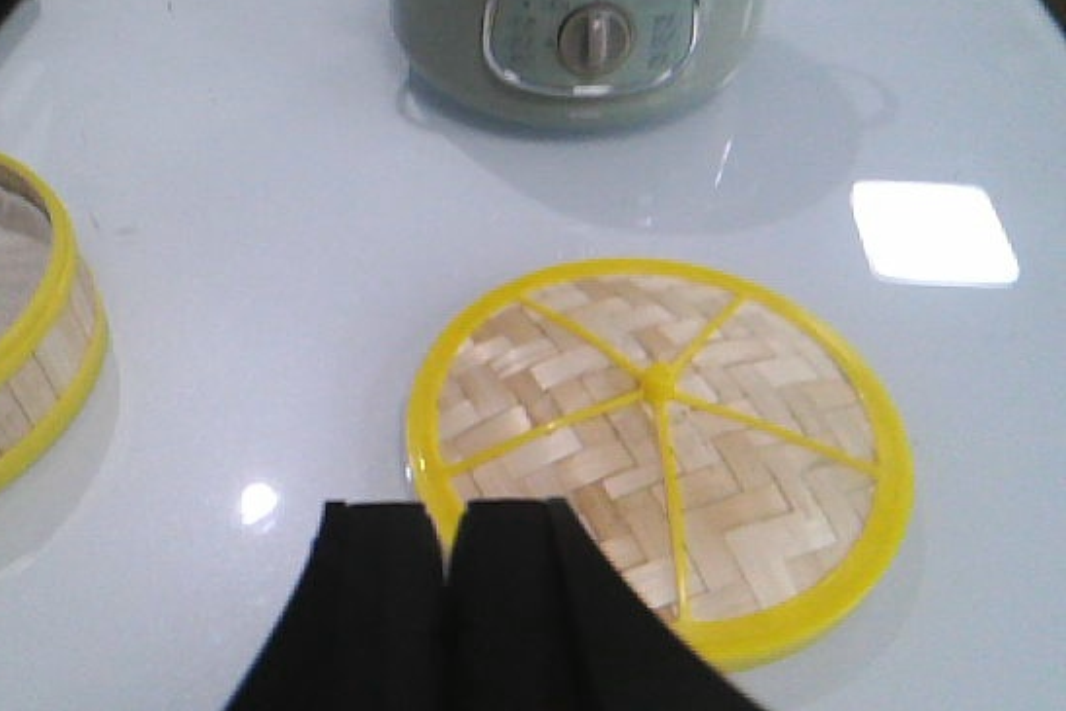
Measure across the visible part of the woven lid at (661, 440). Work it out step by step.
Physical size ≈ 21.4 cm
Endpoints: (440, 339), (895, 547)
Size in the image = √((895 − 440)² + (547 − 339)²) = 500 px
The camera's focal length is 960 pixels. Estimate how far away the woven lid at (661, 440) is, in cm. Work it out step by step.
Depth = focal length × physical size / size in the image = 960 × 21.4 / 500 = 41.1 cm
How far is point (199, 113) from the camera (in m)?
0.632
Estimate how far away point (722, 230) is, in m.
0.546
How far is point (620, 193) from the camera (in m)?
0.571
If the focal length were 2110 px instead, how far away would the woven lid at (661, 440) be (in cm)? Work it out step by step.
Depth = focal length × physical size / size in the image = 2110 × 21.4 / 500 = 90.3 cm
